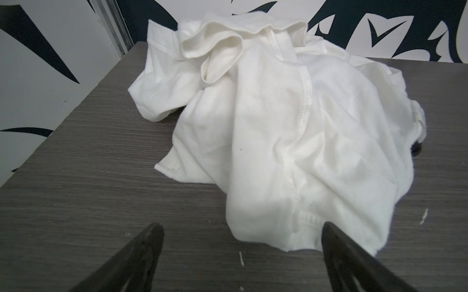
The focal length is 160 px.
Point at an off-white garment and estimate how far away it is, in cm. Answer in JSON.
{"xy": [301, 124], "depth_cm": 11.9}
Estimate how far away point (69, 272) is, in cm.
12.7
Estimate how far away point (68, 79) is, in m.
0.290
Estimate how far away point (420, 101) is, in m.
0.282
